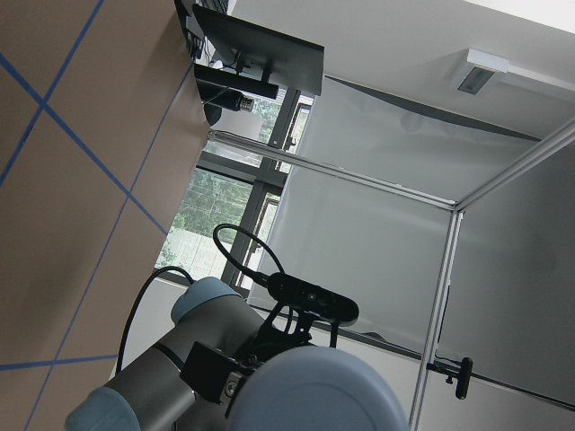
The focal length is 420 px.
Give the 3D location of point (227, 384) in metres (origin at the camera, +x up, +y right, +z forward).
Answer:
(-0.110, -0.039, 0.273)

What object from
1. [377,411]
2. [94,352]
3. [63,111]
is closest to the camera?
[377,411]

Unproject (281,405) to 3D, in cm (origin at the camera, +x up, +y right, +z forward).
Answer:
(-9.6, -0.3, 21.2)

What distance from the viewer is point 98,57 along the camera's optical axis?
2.318 feet

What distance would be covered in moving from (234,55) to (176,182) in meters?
0.43

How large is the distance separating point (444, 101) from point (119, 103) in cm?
263.6

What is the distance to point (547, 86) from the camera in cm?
248.4

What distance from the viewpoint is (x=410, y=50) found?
2549 millimetres

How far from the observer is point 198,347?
11.73 inches

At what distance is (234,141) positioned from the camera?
1.49m

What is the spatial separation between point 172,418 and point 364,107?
113.42 inches

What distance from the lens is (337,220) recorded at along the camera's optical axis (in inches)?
108.02

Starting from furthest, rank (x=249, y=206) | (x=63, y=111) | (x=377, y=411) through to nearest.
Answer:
(x=249, y=206) > (x=63, y=111) > (x=377, y=411)

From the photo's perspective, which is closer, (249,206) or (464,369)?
(464,369)

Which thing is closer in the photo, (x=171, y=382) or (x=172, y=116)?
(x=171, y=382)

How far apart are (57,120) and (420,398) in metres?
1.19

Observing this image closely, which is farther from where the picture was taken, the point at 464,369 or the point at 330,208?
the point at 330,208

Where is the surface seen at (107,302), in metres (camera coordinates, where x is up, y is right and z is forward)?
(-0.217, -0.461, 1.066)

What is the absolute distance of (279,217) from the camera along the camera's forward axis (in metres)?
2.73

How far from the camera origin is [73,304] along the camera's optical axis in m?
0.89

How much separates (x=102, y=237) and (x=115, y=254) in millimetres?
104

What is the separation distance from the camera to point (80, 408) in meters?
0.41

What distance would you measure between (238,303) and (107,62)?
0.52m
